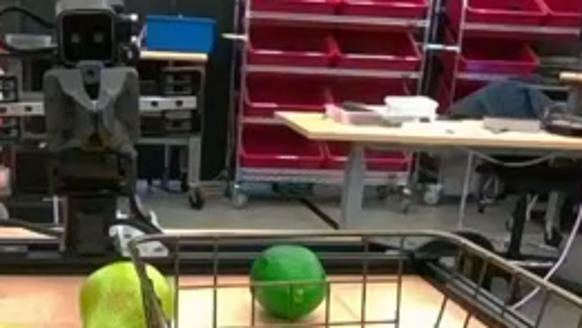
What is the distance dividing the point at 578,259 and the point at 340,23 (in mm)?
1950

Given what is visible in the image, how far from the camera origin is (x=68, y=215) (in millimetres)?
724

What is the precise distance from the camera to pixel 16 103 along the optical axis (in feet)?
1.867

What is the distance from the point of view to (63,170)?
0.696 m

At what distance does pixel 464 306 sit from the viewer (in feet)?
2.376

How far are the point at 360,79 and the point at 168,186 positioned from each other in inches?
54.42

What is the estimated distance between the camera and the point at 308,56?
4.617 meters

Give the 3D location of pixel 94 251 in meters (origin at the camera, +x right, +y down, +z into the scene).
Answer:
(-0.204, 0.089, 0.725)

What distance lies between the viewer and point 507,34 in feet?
16.608

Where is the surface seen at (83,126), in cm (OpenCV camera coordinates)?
(-15.7, -2.9, 53.4)

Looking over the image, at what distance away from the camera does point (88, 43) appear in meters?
0.585

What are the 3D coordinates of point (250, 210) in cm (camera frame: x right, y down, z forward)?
(-25.7, 28.8, 441.2)

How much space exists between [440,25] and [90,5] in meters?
4.612

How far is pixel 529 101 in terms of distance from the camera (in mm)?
3489

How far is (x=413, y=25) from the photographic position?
475.2 cm

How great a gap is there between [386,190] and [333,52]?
996 millimetres

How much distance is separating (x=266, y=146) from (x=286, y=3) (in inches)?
34.22
